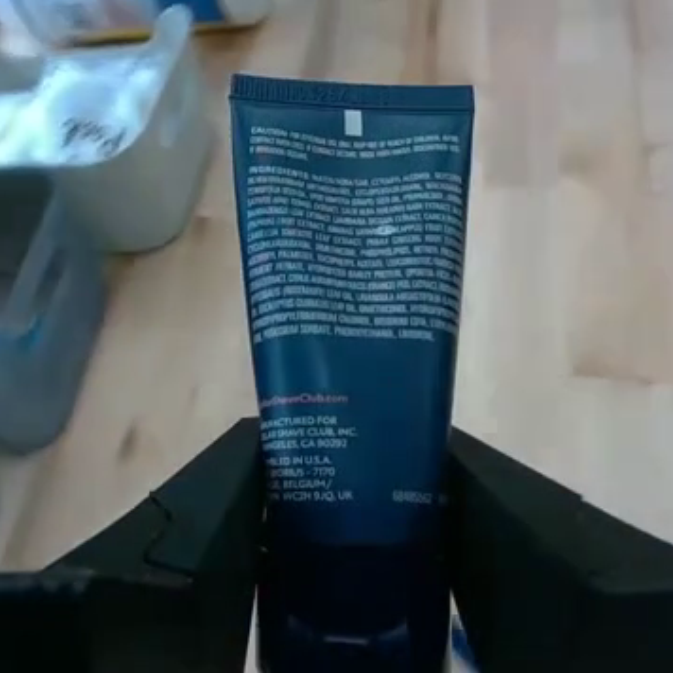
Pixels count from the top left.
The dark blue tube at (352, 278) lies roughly 3 centimetres from the fingertips.
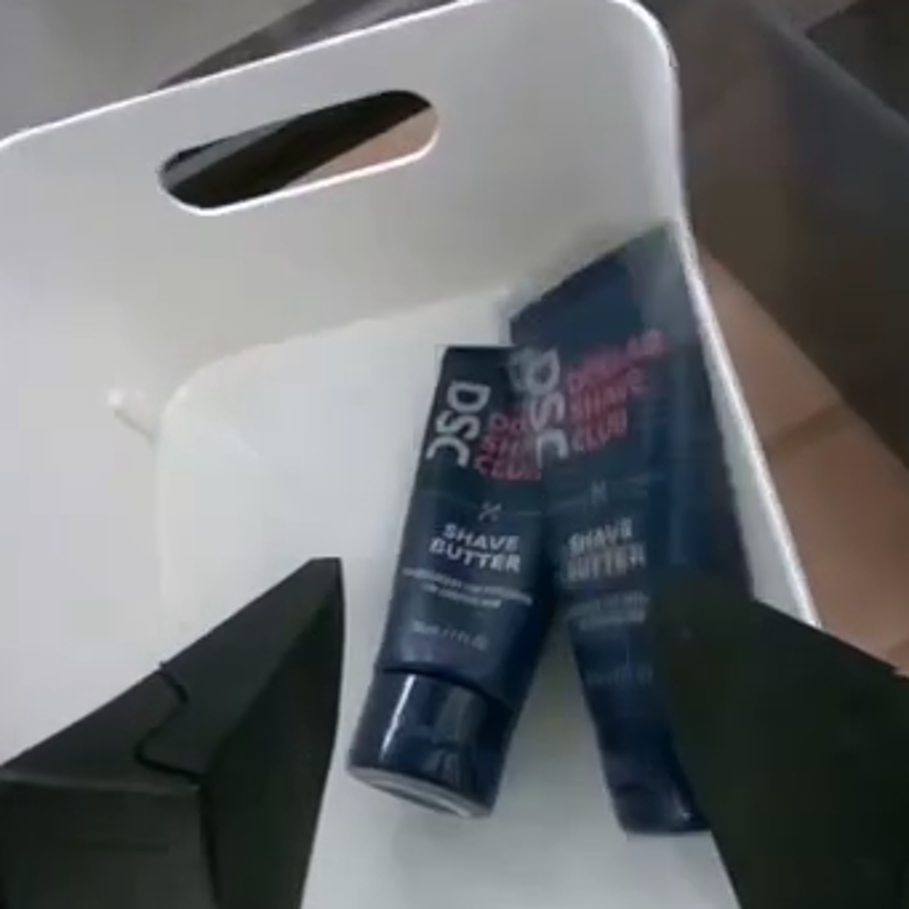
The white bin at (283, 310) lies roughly 12 centimetres from the fingertips.
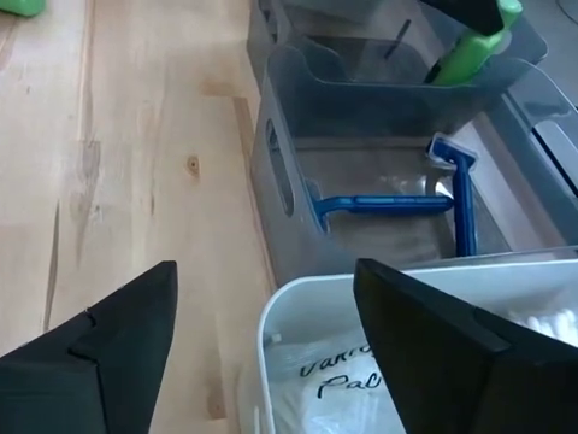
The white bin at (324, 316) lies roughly 7 centimetres from the fingertips.
